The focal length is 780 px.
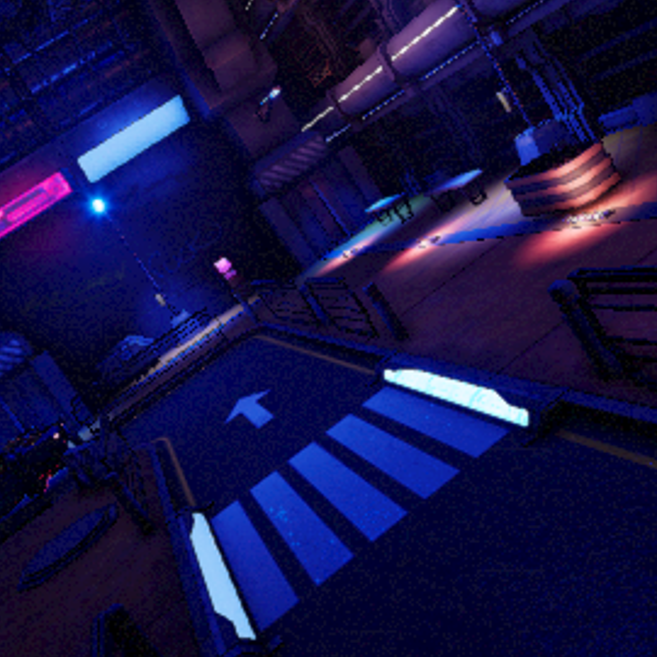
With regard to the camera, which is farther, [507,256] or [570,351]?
[507,256]

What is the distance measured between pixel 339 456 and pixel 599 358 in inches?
164

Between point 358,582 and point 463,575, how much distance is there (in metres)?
1.25

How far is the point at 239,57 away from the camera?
87.7ft

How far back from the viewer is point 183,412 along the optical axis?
759 inches

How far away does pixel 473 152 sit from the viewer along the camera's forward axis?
22.4m

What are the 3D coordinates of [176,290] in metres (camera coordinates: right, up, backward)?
(-6.00, 1.53, -30.30)

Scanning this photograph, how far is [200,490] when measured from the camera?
1288 centimetres

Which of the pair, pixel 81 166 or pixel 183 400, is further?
pixel 81 166

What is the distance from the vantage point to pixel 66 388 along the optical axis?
25682 mm

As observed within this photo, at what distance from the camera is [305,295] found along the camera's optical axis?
16.9 metres

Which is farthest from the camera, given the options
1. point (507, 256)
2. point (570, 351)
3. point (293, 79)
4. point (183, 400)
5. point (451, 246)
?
point (293, 79)

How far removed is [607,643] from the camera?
508cm

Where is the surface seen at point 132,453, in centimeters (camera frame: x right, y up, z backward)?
(-426, -268, -1682)

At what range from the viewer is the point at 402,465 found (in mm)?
9155

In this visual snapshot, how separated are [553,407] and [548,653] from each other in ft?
9.82

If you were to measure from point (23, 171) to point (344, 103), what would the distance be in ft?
38.6

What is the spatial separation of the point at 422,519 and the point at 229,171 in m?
24.7

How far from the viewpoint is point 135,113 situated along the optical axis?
28.4 metres

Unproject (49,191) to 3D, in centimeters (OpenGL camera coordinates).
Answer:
(-1032, 511, -2826)

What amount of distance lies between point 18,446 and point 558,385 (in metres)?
15.3

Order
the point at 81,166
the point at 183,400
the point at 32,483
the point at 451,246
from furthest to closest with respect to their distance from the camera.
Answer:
the point at 81,166 > the point at 183,400 > the point at 32,483 > the point at 451,246

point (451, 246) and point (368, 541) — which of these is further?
point (451, 246)
